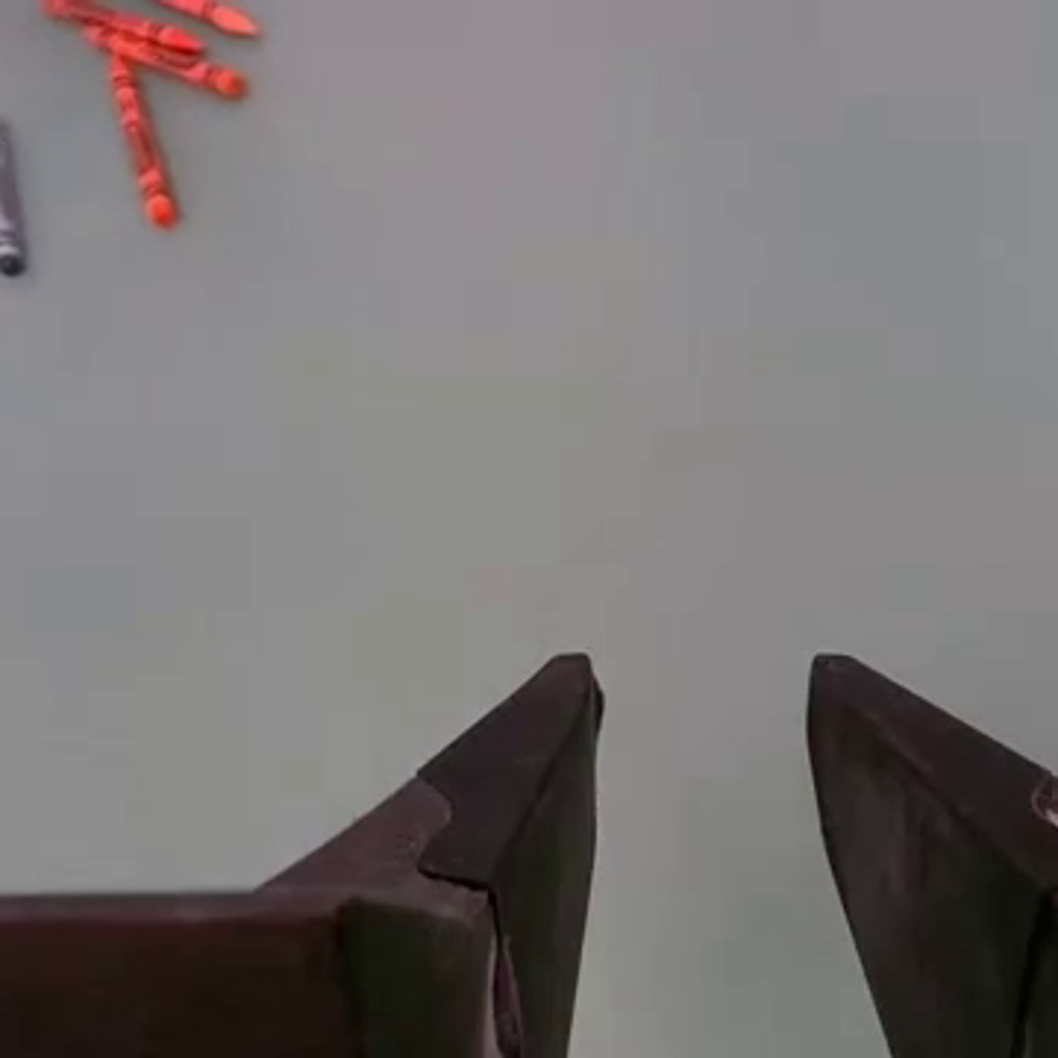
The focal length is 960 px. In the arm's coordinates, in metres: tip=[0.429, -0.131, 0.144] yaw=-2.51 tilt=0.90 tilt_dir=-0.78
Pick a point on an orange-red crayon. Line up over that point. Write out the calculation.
Orange-red crayon: pixel (198, 72)
Spot straight below the gripper: (778, 903)
Error right in the image: about -0.186 m
Error up in the image: about 0.296 m
Image right, in the arm's axes = (cos(yaw), sin(yaw)) = (cos(-2.51), sin(-2.51)) = (-0.807, -0.590)
Image up, in the arm's axes = (-sin(yaw), cos(yaw)) = (0.590, -0.807)
Move = error right * image right + error up * image up = -0.186 * (-0.807, -0.590) + 0.296 * (0.590, -0.807) = (0.325, -0.129) m
Goal = tip + move = (0.429, -0.131) + (0.325, -0.129) = (0.754, -0.260) m
Distance to move = sqrt(0.325^2 + (-0.129)^2) = 0.350 m
Lined up before moving (within 0.02 m)? 0.350 >= 0.02, so no
